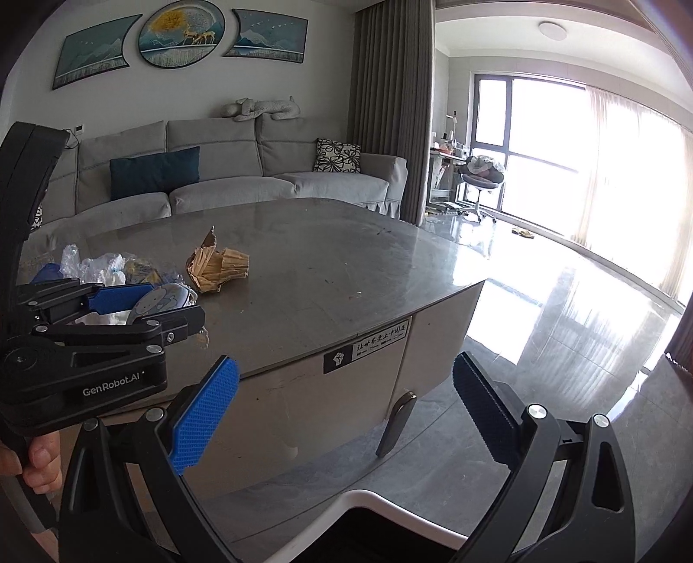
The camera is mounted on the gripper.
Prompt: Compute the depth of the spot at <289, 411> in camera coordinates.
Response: Around 25cm.

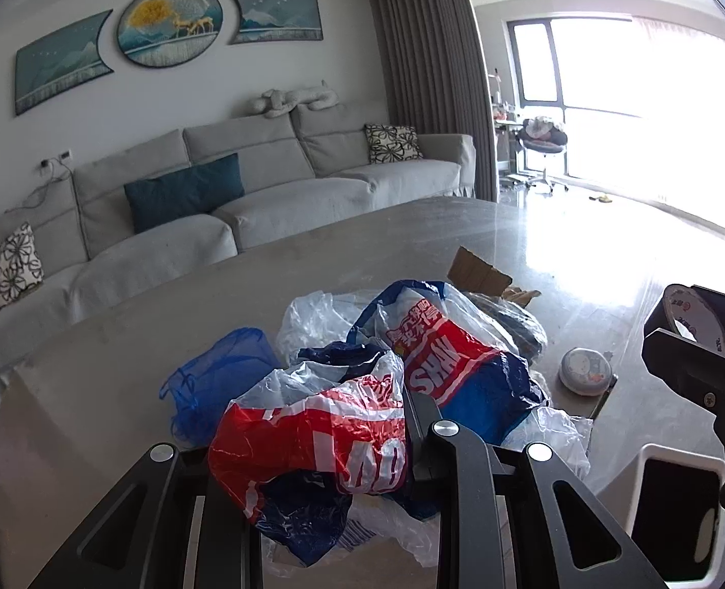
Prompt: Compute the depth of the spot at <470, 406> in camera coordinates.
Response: Around 10cm.

